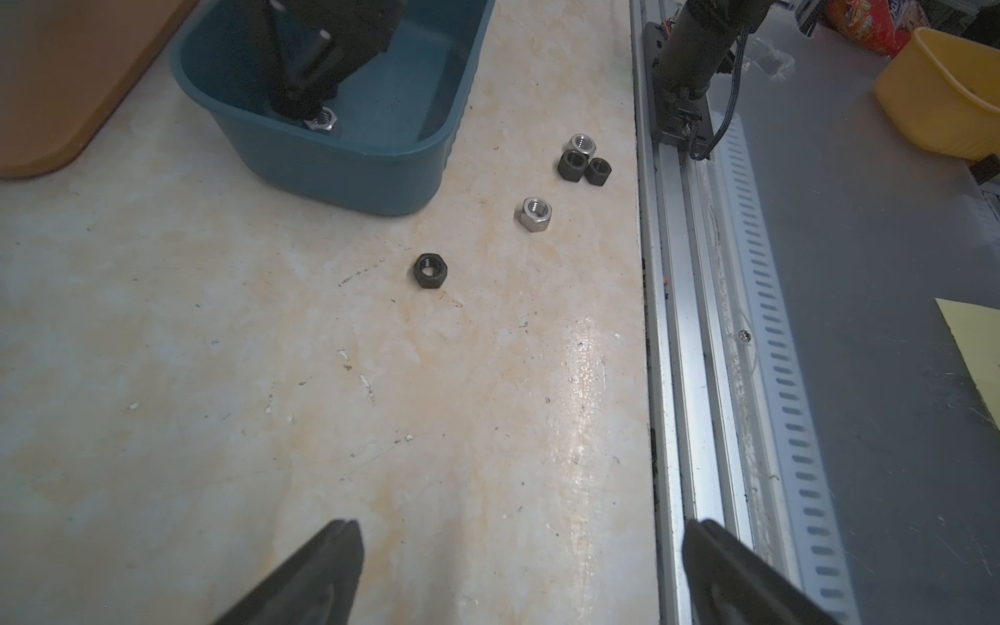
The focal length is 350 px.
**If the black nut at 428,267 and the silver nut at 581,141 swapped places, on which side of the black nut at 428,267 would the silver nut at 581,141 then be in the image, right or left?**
left

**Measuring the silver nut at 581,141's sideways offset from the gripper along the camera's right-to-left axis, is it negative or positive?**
negative

